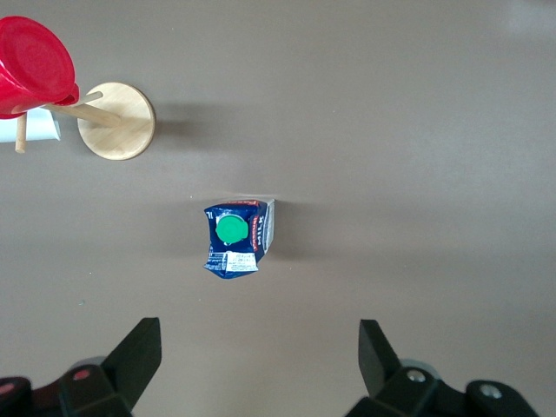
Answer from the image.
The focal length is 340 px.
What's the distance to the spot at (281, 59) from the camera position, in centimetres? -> 53.7 centimetres
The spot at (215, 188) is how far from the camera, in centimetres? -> 56.4 centimetres
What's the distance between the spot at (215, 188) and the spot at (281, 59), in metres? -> 0.233 metres
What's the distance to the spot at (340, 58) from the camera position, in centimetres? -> 53.6 centimetres
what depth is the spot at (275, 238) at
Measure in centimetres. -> 57.3 centimetres
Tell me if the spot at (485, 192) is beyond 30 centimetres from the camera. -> yes
